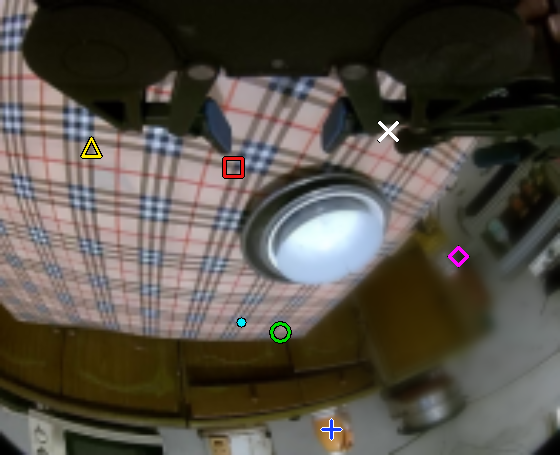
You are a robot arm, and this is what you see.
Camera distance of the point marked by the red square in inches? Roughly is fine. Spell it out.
Eleven inches
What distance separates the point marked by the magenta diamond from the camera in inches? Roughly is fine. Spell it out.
Sixty-four inches
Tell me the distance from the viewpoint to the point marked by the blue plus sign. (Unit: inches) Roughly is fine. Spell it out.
Twenty-nine inches
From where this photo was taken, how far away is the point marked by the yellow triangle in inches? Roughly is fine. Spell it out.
Nine inches
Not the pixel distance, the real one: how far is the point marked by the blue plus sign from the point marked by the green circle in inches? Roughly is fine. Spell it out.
Twenty-three inches
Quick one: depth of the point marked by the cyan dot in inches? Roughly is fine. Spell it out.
Twenty-three inches
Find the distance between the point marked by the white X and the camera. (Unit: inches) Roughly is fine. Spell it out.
Eleven inches
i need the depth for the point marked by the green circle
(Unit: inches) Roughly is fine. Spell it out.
Twenty-six inches
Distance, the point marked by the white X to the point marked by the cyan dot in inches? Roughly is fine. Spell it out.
Twenty inches
